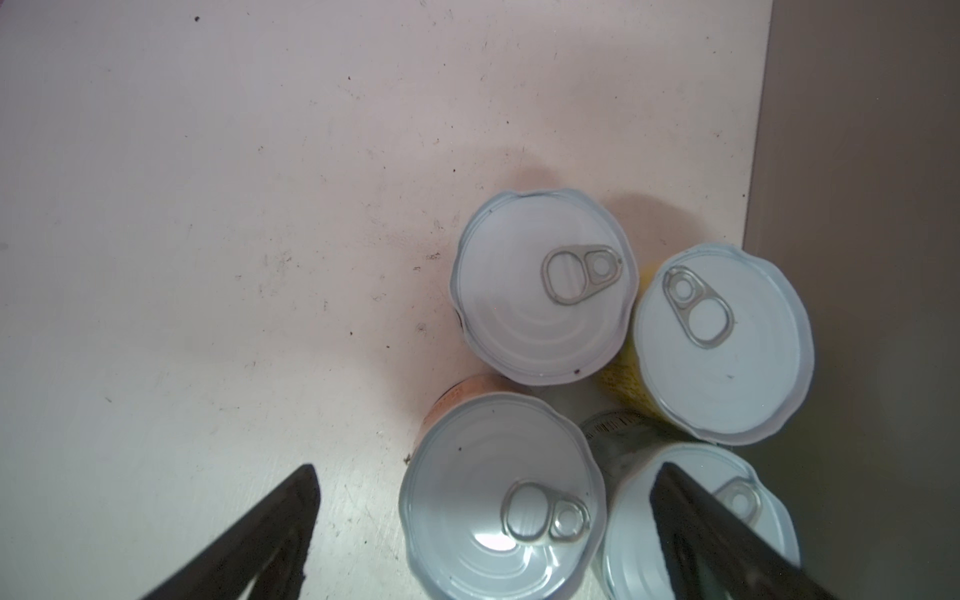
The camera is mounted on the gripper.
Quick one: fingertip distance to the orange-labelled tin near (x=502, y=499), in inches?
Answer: Looks like 1.4 inches.
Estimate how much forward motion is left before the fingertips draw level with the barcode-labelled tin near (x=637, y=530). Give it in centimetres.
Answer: 1.3 centimetres forward.
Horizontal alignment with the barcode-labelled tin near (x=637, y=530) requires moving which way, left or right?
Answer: It's right for the barcode-labelled tin near (x=637, y=530).
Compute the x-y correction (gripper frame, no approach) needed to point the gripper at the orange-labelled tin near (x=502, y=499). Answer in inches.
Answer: Move the gripper 0.3 inches right and 1.2 inches down.
